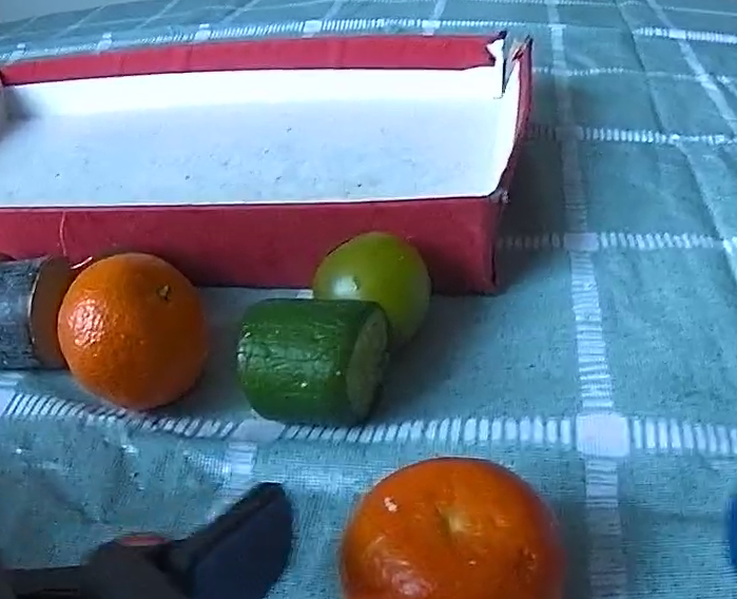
Camera distance of the spot at pixel (639,95) (centimeters)? Answer: 41.1 centimeters
At what distance from the camera does the spot at pixel (613,337) appear (centimeters)? Answer: 23.1 centimeters
Estimate how far from the lens the spot at pixel (460,174) is. Give it in centimeters. Answer: 33.2 centimeters
distance from camera to the spot at pixel (696,461) (centimeters)? Answer: 18.4 centimeters
How far away does the spot at pixel (506,278) sit from the point where this was shot (centimeters)? Answer: 26.5 centimeters
From where the camera stands, is the spot at pixel (517,215) or the spot at pixel (640,363) closer? Answer: the spot at pixel (640,363)
What distance separates the spot at pixel (613,337) from the spot at pixel (506,278) (centimeters)? Answer: 4.8 centimeters
Please determine how far apart the spot at pixel (639,95) and the spot at pixel (696,461) are. Give it in centimeters. Answer: 28.3 centimeters
